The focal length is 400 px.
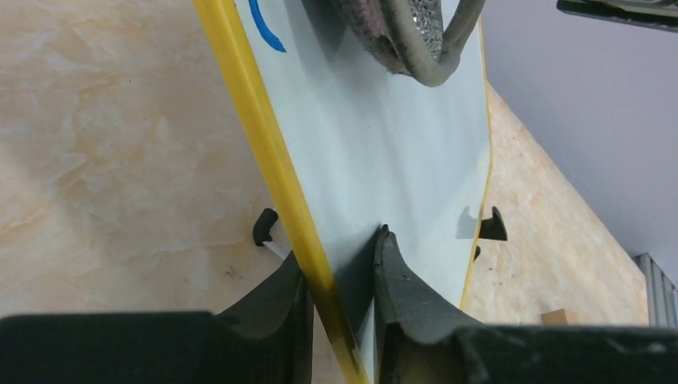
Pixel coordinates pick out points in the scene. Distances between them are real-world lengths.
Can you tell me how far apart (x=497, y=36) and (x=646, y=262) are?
0.46 meters

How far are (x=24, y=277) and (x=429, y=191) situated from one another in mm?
193

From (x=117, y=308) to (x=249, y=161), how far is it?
127mm

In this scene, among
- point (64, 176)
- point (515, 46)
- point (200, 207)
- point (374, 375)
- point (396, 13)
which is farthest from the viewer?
point (515, 46)

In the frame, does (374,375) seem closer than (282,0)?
No

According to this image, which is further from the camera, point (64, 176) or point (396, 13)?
point (64, 176)

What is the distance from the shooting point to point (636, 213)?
68.0 cm

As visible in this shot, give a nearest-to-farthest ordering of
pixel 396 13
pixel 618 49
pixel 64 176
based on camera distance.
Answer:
pixel 396 13, pixel 64 176, pixel 618 49

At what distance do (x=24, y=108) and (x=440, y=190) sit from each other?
22.8 centimetres

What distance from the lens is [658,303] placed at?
0.62 meters

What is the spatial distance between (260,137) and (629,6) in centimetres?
7.9

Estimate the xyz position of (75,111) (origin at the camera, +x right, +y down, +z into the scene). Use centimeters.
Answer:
(-15.0, -4.6, 22.8)

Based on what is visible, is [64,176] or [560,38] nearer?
[64,176]

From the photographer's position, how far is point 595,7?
3.25 inches

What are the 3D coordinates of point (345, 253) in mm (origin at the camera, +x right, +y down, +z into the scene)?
(2, 19, 125)

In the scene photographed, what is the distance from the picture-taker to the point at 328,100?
0.12 meters

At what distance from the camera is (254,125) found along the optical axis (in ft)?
0.31

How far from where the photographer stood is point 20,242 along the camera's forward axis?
18.5cm

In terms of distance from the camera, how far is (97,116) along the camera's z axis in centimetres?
23.4

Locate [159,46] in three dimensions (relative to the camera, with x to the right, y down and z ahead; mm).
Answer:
(-128, -104, 285)

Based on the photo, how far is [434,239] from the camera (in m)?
0.21

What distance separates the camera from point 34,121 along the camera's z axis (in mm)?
213

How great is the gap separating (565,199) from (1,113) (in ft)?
2.13
